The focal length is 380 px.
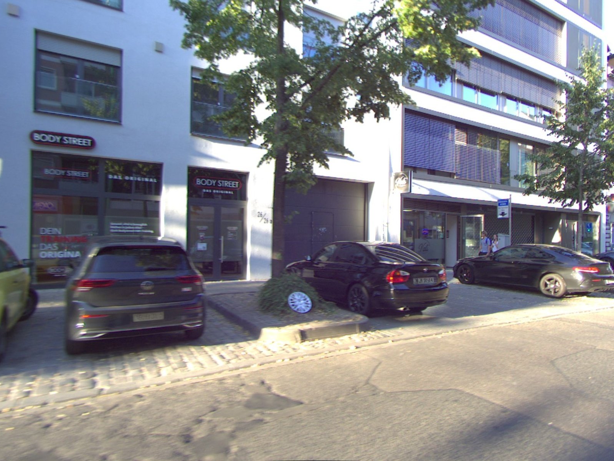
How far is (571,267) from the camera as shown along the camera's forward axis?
982 centimetres

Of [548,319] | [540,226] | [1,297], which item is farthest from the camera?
[540,226]

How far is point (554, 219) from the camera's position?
2196 centimetres

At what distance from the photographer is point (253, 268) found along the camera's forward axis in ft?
40.5

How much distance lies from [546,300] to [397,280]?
5.15m

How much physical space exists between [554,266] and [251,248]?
350 inches

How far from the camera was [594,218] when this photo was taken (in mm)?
23684

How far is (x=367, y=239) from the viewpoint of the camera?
594 inches

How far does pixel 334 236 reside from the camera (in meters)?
14.6

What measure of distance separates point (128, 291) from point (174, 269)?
0.58m

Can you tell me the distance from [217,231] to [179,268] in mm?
6989

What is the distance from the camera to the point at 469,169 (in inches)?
705

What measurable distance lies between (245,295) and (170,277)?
374 cm

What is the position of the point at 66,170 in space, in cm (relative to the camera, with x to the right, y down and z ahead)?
(-622, -149, 997)

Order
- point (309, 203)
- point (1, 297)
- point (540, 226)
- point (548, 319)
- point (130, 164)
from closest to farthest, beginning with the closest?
1. point (1, 297)
2. point (548, 319)
3. point (130, 164)
4. point (309, 203)
5. point (540, 226)

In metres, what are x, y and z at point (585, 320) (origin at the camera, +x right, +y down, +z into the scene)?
(5.31, 1.65, 7.07)

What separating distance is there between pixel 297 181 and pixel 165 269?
3.34 meters

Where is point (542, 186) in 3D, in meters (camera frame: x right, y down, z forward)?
(8.89, -1.57, 14.03)

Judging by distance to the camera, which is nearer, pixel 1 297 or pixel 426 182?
pixel 1 297

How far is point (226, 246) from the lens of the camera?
39.9 feet

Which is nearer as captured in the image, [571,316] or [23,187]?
[571,316]

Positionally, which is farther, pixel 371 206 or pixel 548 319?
pixel 371 206

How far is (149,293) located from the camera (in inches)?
186
